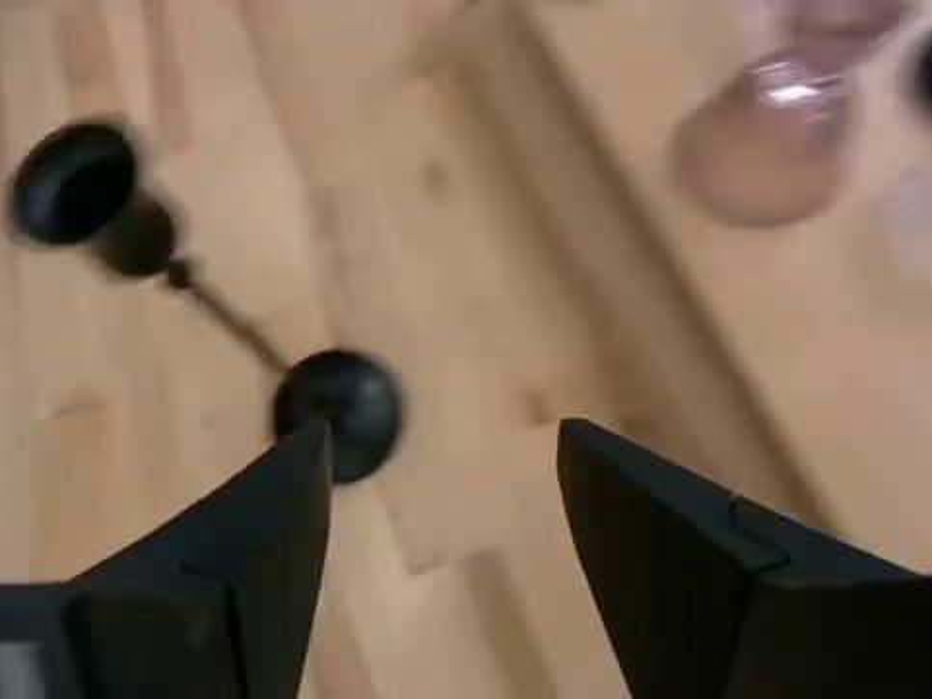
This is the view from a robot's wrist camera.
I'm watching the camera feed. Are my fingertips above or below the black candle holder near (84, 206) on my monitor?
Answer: below
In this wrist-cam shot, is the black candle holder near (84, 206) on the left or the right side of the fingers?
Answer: left
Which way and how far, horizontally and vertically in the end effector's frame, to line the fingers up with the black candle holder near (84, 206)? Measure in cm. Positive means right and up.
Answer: [-8, 4]
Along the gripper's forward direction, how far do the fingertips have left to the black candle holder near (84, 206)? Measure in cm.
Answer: 5
